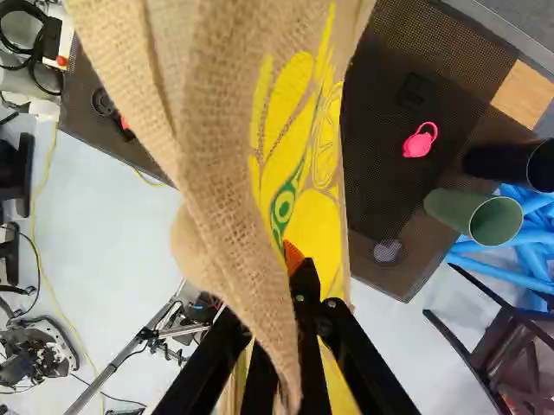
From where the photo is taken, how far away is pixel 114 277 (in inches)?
56.83

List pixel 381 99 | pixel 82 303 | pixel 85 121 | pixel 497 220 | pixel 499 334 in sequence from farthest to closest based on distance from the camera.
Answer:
pixel 82 303 > pixel 499 334 > pixel 85 121 > pixel 381 99 > pixel 497 220

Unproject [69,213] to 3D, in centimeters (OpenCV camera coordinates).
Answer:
(-146.0, -1.3, 135.2)

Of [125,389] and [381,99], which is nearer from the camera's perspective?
[381,99]

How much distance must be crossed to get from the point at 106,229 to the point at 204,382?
1716 millimetres

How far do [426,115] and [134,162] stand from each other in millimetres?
741

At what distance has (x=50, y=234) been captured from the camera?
141.5 centimetres

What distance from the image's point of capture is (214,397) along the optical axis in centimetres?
9.5

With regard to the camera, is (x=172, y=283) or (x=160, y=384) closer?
(x=172, y=283)

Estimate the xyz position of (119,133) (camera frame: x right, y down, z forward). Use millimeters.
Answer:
(-438, -217, 534)

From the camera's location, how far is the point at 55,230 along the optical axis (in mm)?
1400

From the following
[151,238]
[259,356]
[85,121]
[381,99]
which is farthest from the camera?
[151,238]

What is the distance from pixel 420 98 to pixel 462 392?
1925 millimetres

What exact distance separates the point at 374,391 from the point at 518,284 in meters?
1.43

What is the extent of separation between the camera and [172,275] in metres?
1.39

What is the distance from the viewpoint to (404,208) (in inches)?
20.69

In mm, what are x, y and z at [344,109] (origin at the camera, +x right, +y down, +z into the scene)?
(134, -248, 477)

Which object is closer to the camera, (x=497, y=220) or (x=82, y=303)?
(x=497, y=220)

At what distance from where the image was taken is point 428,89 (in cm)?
45.4

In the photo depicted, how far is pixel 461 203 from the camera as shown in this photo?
0.39 meters

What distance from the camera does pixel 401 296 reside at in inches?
22.95

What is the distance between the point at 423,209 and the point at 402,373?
4.678ft

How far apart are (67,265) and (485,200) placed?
7.496 feet
